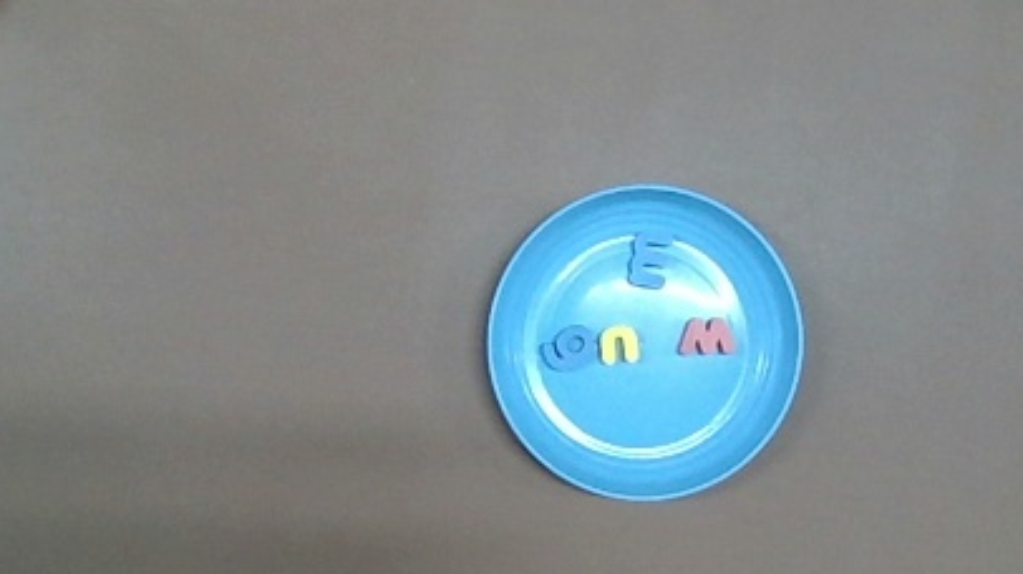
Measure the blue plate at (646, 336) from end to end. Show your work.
True size ≈ 19.8 cm
Edge pixels: (487, 343), (802, 343)
Size in the image = 802 − 487 = 315 px
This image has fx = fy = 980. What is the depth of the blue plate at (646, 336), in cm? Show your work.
Distance = focal length × true size ÷ size in the image = 980 × 19.8 ÷ 315 = 61.6 cm
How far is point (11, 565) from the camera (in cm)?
63.5
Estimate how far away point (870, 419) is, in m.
0.637
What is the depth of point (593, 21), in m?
0.626
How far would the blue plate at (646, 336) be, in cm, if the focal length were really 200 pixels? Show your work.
Distance = focal length × true size ÷ size in the image = 200 × 19.8 ÷ 315 = 12.6 cm
